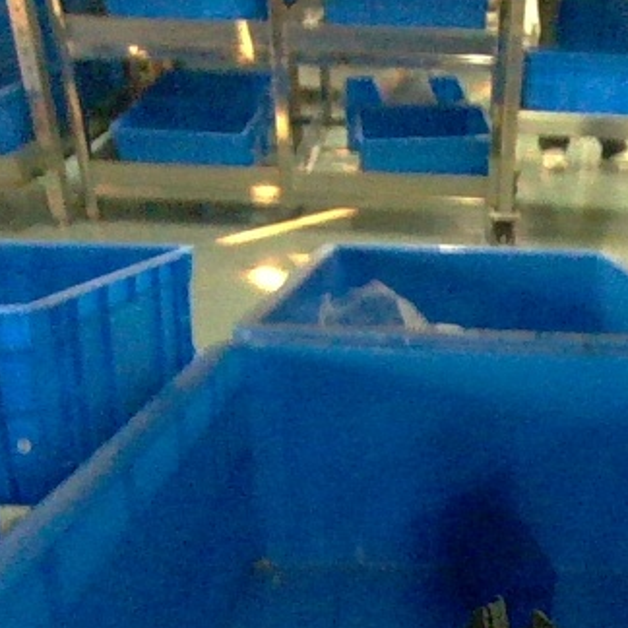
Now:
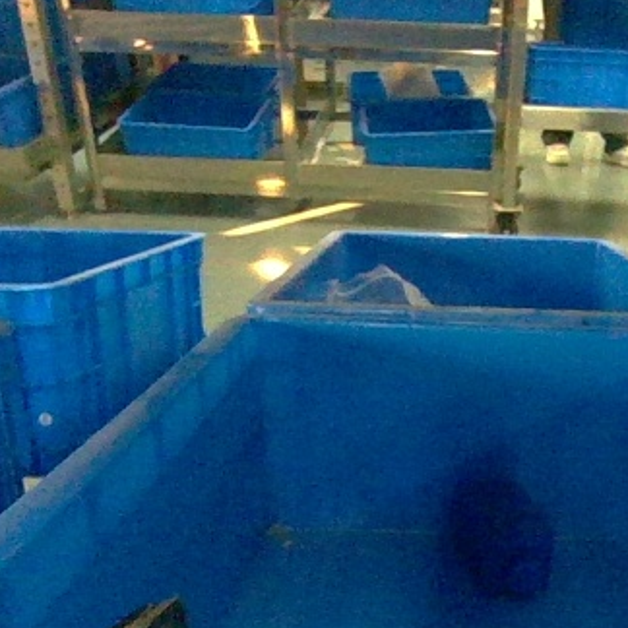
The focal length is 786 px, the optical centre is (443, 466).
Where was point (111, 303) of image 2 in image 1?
[94, 323]
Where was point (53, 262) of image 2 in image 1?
[36, 279]
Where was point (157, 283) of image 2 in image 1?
[144, 301]
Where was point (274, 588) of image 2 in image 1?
out of view
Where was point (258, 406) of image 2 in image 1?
[245, 435]
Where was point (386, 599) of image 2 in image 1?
out of view
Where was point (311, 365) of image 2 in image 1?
[300, 392]
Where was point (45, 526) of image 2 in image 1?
out of view
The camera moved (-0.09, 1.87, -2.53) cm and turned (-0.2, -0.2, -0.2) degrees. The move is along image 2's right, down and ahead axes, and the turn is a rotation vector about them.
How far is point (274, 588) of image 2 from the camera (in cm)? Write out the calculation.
In image 1: out of view, so can't triangulate
Depth ≈ 50.3 cm
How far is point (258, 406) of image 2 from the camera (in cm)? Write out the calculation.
In image 1: (245, 435)
Lens distortion: small
Corrected for the turn = (245, 435) rotated by (0.2, 0.2, 0.2) degrees = (248, 432)
Disparity in y = 432 - 406 = 26 px
Pixels from centre = 432 - 466 = -34 px
Depth = (focal length · move down - pixels from centre · move ahead) / disparity = (786 · 1.87 - (-34) · (-2.53)) / 26 = (1469.82 - 86.02) / 26 = 1383.8 / 26 = 53.2 cm
